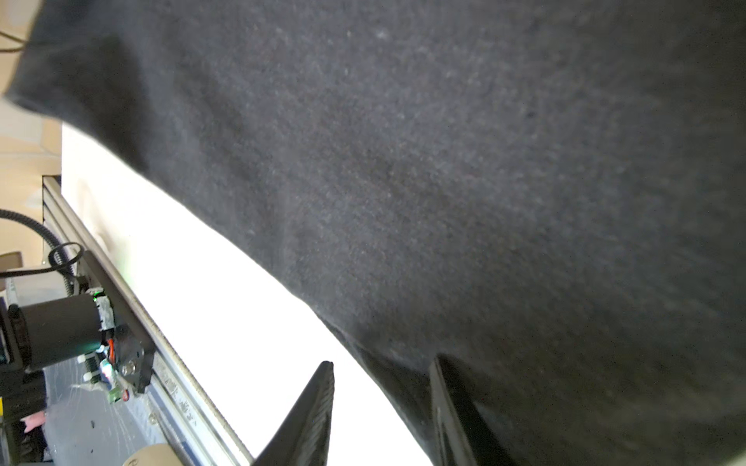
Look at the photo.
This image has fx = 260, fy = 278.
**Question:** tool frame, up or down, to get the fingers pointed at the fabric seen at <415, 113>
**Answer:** up

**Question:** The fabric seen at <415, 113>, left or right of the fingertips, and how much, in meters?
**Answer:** 0.011 right

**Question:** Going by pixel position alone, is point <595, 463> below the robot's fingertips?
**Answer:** yes

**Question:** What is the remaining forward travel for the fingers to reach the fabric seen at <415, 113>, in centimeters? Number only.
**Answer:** 1.4

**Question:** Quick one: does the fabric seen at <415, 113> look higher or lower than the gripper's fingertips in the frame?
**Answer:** higher

